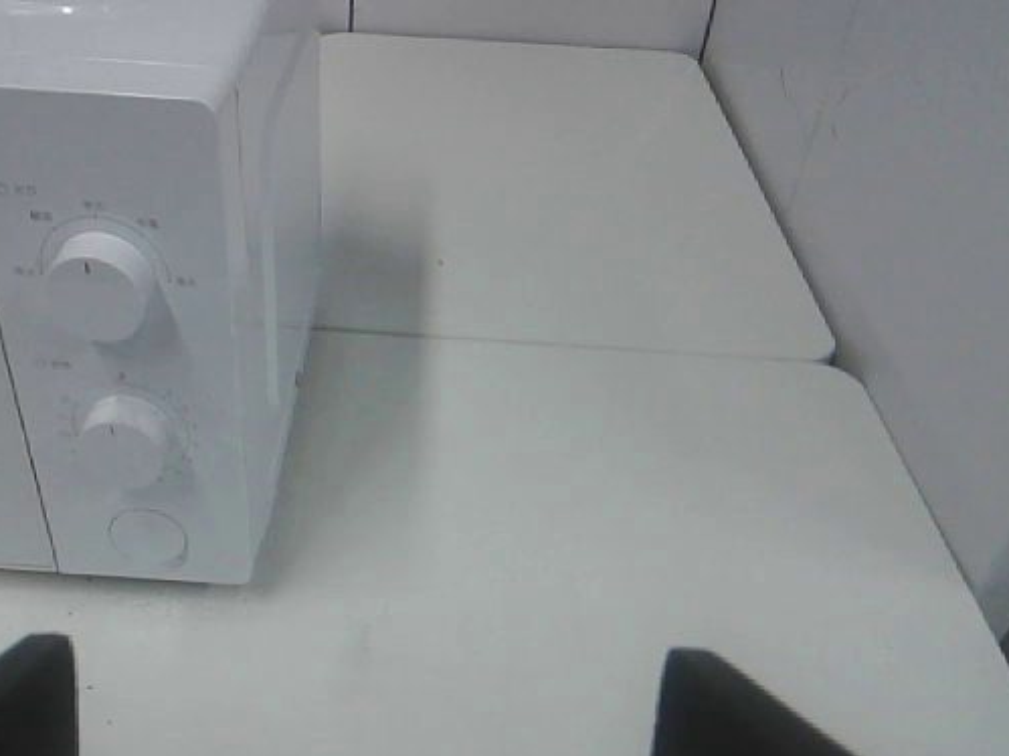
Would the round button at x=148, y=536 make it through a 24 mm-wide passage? No.
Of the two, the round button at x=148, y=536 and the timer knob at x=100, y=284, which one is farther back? The round button.
